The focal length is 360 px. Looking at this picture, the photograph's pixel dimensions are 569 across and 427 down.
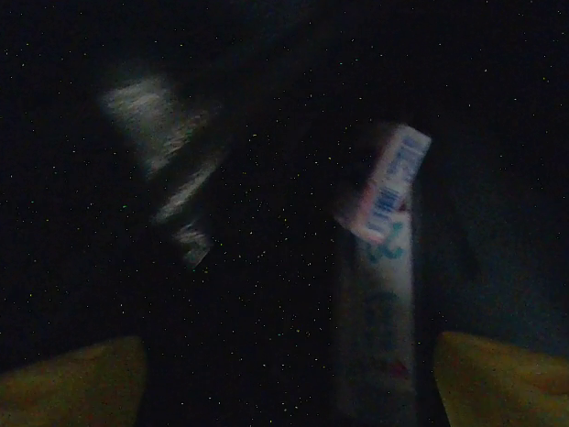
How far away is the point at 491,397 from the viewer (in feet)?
0.227

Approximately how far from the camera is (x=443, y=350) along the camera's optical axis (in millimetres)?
89

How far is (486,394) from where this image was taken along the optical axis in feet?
0.232

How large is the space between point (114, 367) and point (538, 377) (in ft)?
0.292

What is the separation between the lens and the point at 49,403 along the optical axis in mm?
62

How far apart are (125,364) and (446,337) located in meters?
0.078

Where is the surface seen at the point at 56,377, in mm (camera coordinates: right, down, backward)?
(-45, 32, -70)

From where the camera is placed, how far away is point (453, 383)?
8.4 centimetres

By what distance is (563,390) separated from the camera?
2.74 inches

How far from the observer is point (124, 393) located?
8.3 centimetres

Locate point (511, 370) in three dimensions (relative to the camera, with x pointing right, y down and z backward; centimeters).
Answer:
(4.4, 3.1, -6.9)

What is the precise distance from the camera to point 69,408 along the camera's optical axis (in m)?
0.063
